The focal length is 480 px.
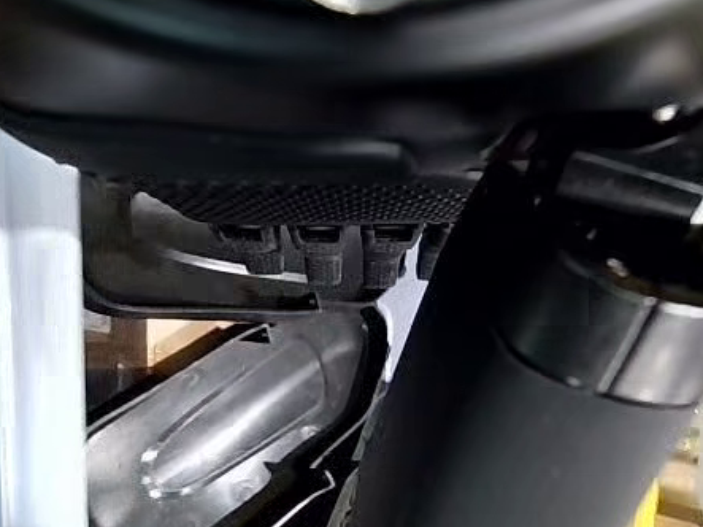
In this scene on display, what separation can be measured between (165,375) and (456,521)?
0.293 m

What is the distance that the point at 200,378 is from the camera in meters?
0.342

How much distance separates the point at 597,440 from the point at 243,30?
0.228 ft

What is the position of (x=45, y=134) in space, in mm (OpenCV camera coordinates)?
(-38, -16, 63)

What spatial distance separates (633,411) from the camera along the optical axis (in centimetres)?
6.5

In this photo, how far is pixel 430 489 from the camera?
8.0 centimetres

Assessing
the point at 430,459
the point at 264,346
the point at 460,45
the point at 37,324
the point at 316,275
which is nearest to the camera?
the point at 460,45

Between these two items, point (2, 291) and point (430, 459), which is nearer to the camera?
point (430, 459)

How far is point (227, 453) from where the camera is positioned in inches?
13.62

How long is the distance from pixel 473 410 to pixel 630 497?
0.094 feet

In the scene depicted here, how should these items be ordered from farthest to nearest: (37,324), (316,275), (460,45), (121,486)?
1. (121,486)
2. (37,324)
3. (316,275)
4. (460,45)

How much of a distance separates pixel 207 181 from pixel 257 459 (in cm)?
32.9

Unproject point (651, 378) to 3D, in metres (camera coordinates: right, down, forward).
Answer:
(0.041, 0.016, 0.063)

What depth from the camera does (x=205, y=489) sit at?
0.334 meters

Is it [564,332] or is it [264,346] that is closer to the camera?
[564,332]

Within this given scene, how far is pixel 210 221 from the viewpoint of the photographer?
0.109 metres

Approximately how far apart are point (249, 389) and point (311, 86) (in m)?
0.335

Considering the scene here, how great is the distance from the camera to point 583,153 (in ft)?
0.208

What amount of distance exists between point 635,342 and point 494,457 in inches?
1.08

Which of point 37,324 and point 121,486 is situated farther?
point 121,486

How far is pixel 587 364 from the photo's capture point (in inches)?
2.52

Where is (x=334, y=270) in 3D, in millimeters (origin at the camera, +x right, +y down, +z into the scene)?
(-5, 3, 144)

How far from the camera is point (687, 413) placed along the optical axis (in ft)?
0.220
